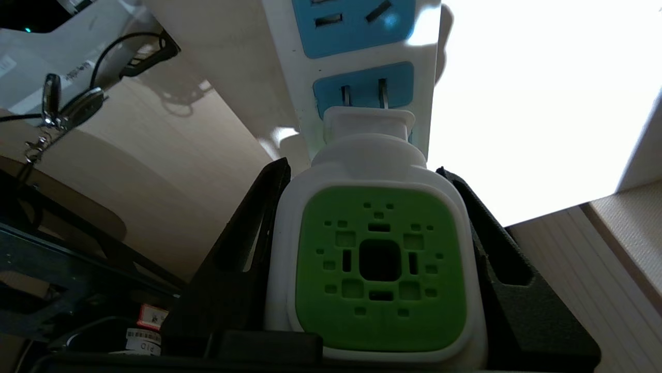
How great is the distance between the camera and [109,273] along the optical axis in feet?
1.062

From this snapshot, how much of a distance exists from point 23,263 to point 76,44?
478 millimetres

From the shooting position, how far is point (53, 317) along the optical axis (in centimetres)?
34.9

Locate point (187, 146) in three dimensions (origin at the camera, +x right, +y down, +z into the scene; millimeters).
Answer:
(-491, -137, 1123)

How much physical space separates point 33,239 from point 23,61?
1.724ft

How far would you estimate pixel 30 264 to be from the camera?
11.31 inches

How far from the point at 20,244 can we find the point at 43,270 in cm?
3.9

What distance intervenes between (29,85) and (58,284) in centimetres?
52.3

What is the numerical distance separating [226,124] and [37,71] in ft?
1.631

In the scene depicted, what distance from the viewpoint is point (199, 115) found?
102.9 cm

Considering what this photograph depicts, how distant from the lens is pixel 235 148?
1144mm

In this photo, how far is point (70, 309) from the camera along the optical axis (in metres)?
0.342

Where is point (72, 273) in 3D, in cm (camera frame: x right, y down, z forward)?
(-24.5, 8.1, 30.9)

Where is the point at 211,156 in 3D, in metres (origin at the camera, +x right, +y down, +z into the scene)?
(-0.425, -0.106, 1.163)

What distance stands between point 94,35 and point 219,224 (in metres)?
0.987

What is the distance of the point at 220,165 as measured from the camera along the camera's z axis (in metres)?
1.196

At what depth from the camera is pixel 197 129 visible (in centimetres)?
107.2

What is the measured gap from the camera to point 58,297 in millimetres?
332
